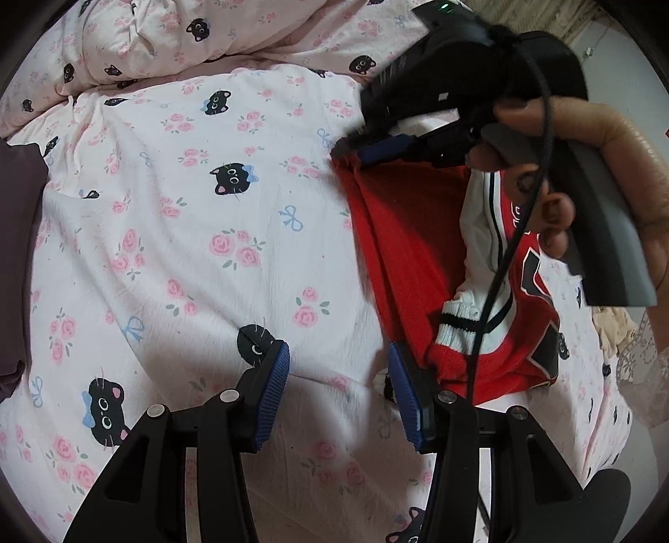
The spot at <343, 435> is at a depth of 10.0cm.
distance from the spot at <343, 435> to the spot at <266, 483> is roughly 4.1cm
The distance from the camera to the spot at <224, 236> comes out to 13.0cm.
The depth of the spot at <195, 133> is 16.9cm.
